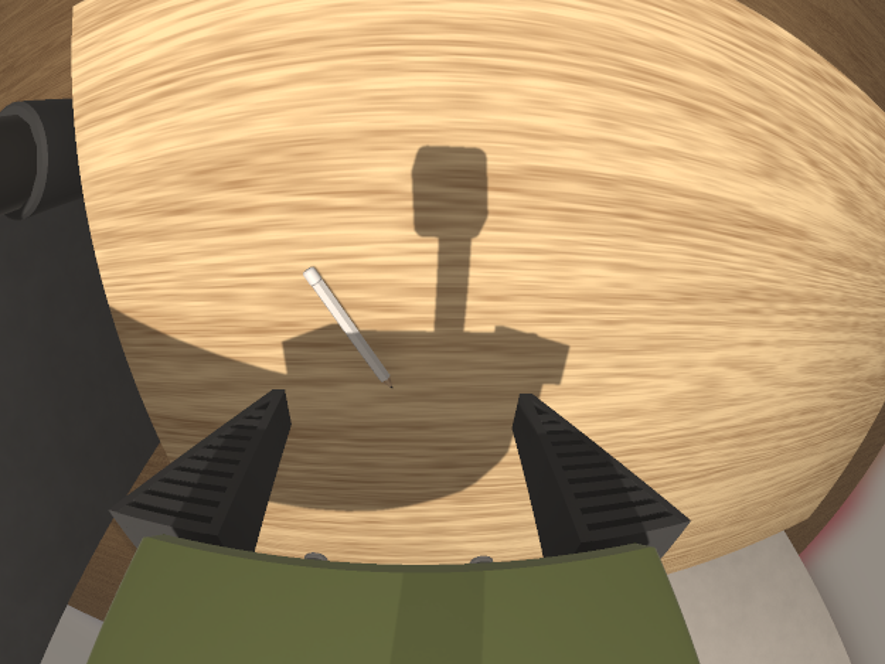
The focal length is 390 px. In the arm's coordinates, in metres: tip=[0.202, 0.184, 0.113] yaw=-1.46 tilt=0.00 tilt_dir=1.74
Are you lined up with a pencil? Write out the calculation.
Pencil: at (347, 324)
Going straight down, the gripper lands at: (403, 299)
Error right in the image ~ -0.033 m
Error up in the image ~ -0.013 m
Image right, in the arm's axes = (cos(yaw), sin(yaw)) = (cos(-1.46), sin(-1.46)) = (0.111, -0.994)
Image up, in the arm's axes = (-sin(yaw), cos(yaw)) = (0.994, 0.111)
Move = error right * image right + error up * image up = -0.033 * (0.111, -0.994) + (-0.013) * (0.994, 0.111) = (-0.017, 0.031) m
Goal = tip + move = (0.202, 0.184) + (-0.017, 0.031) = (0.185, 0.215) m
Length of the move = sqrt((-0.017)**2 + 0.031**2) = 0.035 m
Lined up (within 0.02 m)? 0.035 >= 0.02, so no
